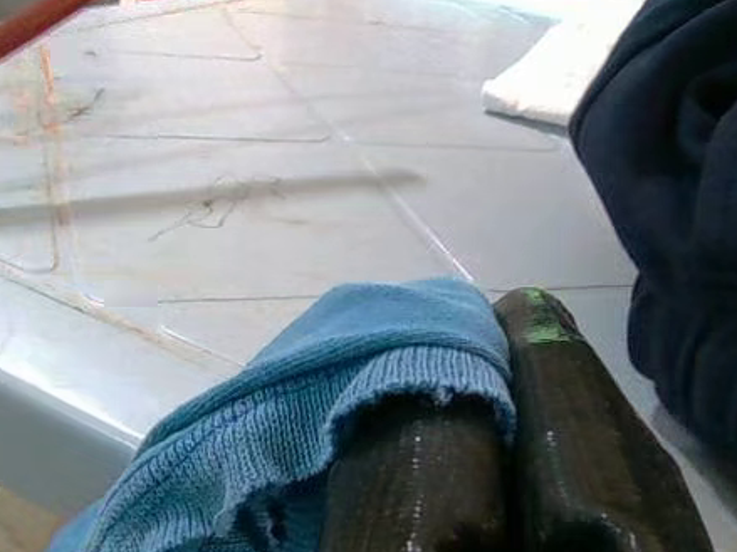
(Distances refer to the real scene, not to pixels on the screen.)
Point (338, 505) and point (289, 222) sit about 0.19 m from each other.
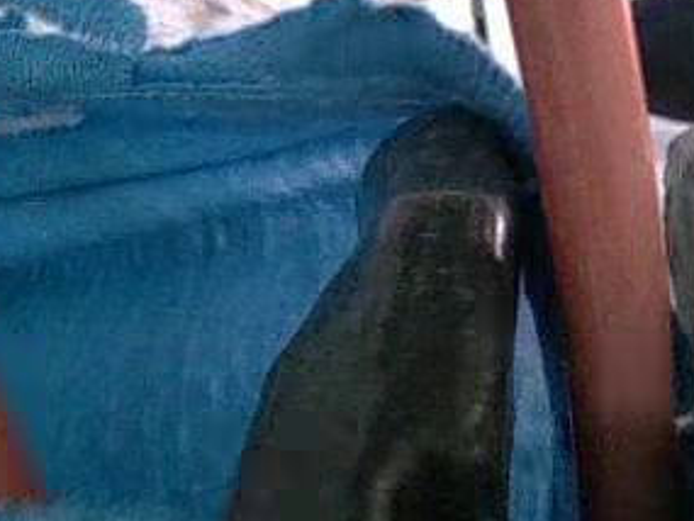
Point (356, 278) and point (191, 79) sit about 0.05 m from each other.
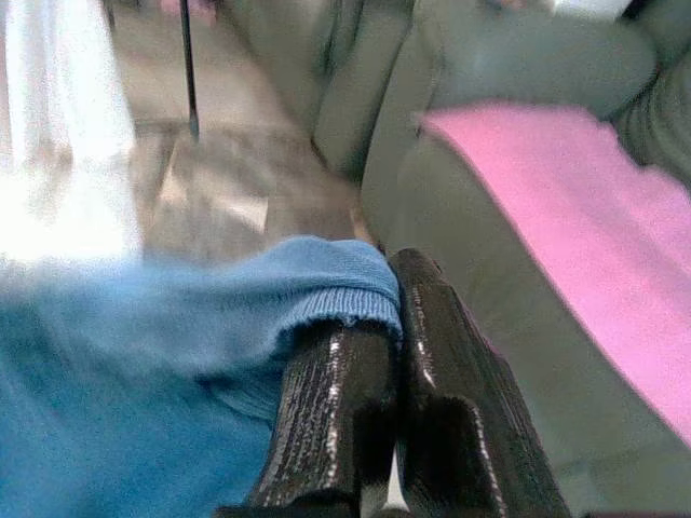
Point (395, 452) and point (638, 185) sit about 0.90 m from each other.
